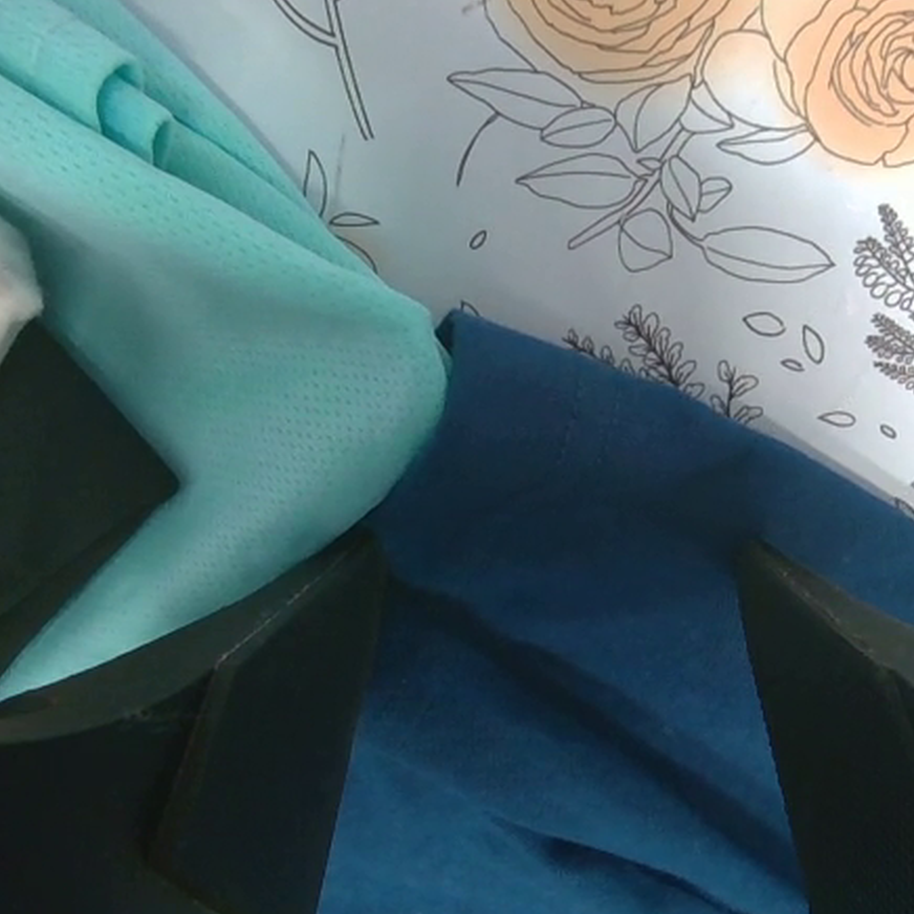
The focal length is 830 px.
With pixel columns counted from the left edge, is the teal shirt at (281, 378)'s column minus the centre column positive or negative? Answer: Negative
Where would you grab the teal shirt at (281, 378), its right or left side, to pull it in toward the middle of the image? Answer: Right
